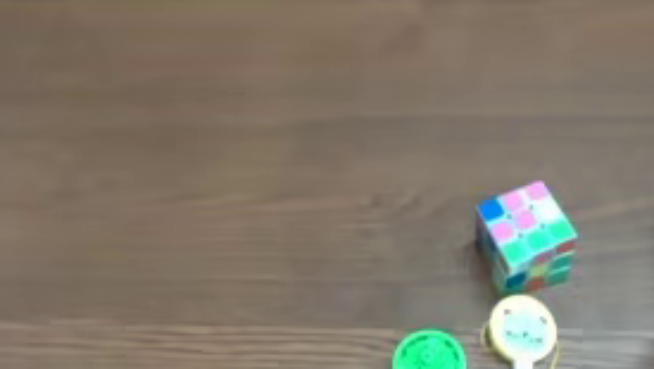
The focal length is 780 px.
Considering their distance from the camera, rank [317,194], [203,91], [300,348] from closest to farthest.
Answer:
[300,348] → [317,194] → [203,91]

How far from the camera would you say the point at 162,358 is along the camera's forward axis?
593 mm

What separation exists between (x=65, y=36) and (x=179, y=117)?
0.175 metres

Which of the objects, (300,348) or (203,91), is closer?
(300,348)

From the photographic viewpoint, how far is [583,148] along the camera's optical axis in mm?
647

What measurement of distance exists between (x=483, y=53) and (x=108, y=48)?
14.58 inches

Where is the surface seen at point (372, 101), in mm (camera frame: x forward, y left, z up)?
(713, -44, 76)

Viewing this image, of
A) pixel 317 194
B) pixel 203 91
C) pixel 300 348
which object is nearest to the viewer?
pixel 300 348

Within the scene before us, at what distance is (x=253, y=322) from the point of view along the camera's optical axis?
23.61 inches

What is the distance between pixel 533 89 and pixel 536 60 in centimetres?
3.6

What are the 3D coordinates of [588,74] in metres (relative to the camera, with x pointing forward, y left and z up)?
(0.694, -0.243, 0.102)

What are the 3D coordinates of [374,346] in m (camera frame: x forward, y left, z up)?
(0.572, -0.037, -0.120)

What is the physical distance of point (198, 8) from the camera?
0.820m

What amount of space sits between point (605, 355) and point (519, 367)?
0.067m

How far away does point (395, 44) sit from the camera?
750 mm

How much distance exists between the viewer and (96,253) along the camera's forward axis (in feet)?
2.163

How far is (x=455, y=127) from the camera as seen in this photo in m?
0.680

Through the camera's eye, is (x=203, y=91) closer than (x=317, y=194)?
No

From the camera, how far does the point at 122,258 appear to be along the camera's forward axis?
652 mm

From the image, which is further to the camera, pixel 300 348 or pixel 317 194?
pixel 317 194

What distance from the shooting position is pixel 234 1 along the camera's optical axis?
0.818 m

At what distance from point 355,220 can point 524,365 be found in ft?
0.613

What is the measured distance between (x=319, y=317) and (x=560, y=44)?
0.352 m
